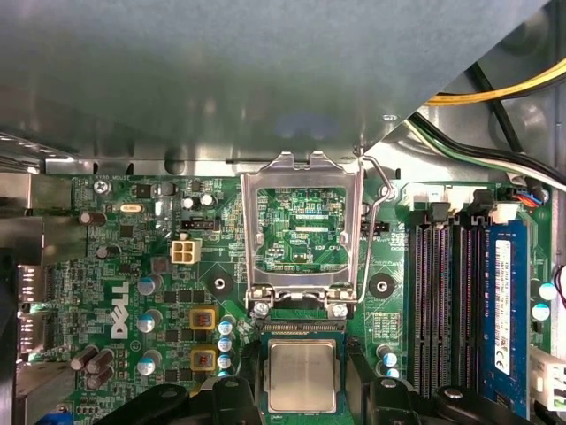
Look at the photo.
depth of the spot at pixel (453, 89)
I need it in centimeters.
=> 17.7 cm.
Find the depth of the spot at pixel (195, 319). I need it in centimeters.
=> 15.7 cm.
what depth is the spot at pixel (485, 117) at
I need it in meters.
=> 0.176 m.
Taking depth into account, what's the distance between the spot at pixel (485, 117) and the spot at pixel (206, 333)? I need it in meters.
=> 0.174 m.
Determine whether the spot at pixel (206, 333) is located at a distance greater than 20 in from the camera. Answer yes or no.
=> No.
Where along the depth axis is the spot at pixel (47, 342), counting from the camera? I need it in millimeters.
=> 159 mm.
